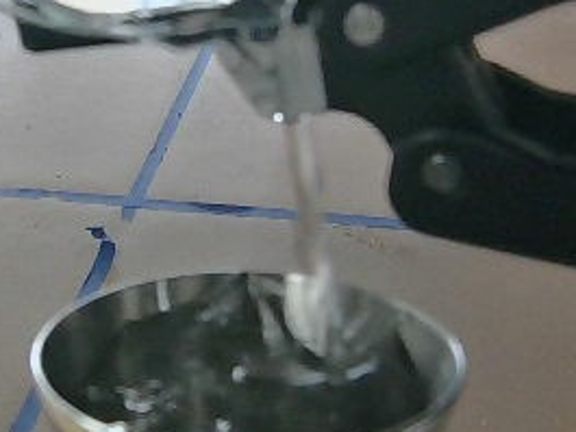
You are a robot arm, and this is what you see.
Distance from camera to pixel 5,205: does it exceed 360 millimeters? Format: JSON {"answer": true}
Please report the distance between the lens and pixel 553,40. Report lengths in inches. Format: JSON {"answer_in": 31.4}
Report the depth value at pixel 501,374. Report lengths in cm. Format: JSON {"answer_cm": 50.1}
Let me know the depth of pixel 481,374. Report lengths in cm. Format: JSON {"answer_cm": 50.1}
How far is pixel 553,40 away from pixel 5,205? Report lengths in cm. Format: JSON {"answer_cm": 43.6}
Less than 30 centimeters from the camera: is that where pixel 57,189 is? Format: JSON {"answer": false}
